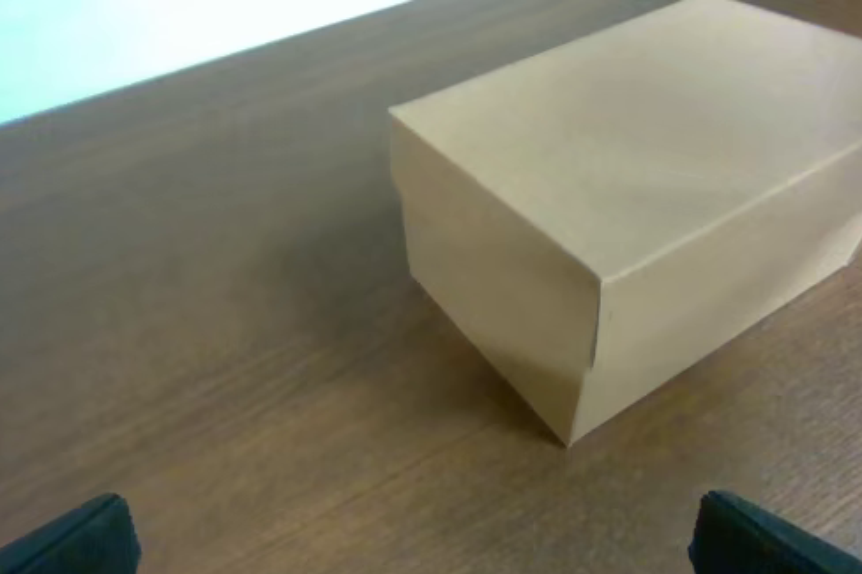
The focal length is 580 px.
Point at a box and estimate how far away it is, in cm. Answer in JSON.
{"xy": [645, 179], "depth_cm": 20.2}
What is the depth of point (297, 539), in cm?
23.1
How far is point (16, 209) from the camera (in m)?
0.412
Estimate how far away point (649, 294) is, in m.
0.189
